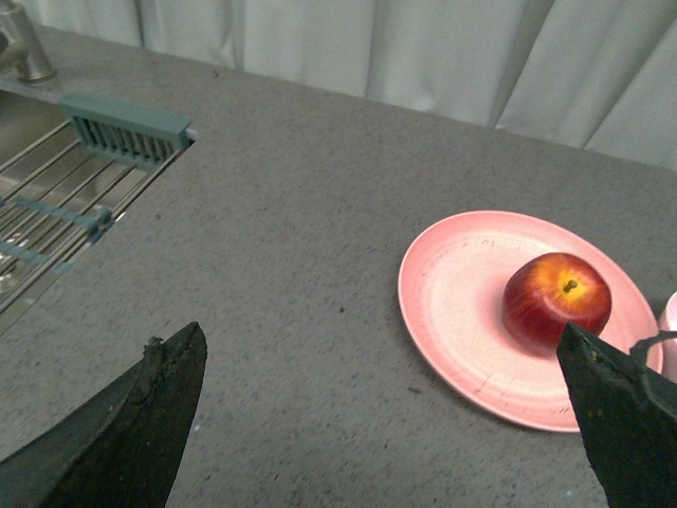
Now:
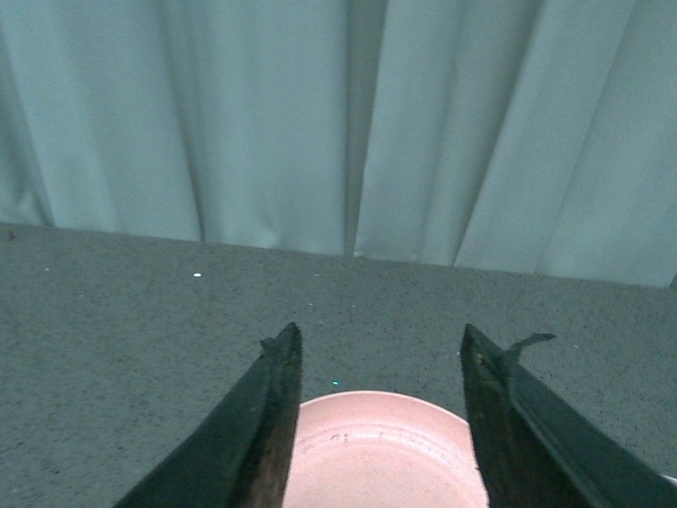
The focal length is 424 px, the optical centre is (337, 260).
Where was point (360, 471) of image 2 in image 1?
[502, 263]
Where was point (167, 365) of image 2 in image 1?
[355, 180]
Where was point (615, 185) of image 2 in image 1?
out of view
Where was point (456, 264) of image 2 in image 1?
[587, 146]
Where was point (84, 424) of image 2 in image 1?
[305, 205]
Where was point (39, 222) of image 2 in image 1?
[233, 66]
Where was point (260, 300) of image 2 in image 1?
[420, 148]
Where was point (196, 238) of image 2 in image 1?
[362, 95]
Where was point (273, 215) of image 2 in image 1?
[435, 81]
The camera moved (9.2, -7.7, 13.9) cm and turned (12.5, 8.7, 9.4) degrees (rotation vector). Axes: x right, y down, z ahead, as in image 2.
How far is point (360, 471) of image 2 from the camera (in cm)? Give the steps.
In image 1: (502, 263)
Lens distortion: small
Without the rotation = (502, 263) rotated by (-12.5, -8.7, -9.4) degrees = (440, 333)
Disparity in y = 333 − 471 = -138 px
Pixels from centre = 333 − 260 = 73 px
Depth = (focal length × move down − pixels from centre × move ahead) ÷ disparity = (424 × (-7.7) − 73 × 13.9) ÷ (-138) = (-3264.8 − 1014.7) ÷ (-138) = -4279.5 ÷ (-138) = 31.0 cm
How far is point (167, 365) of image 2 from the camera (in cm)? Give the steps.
In image 1: (355, 180)
Lens distortion: small
Without the rotation = (355, 180) rotated by (-12.5, -8.7, -9.4) degrees = (285, 276)
Disparity in x = 285 − 167 = 118 px
Pixels from centre = 285 − 337 = -52 px
Depth = (focal length × move right − pixels from centre × move ahead) ÷ disparity = (424 × 9.2 − (-52) × 13.9) ÷ 118 = (3900.8 − (-722.8)) ÷ 118 = 4623.6 ÷ 118 = 39.2 cm
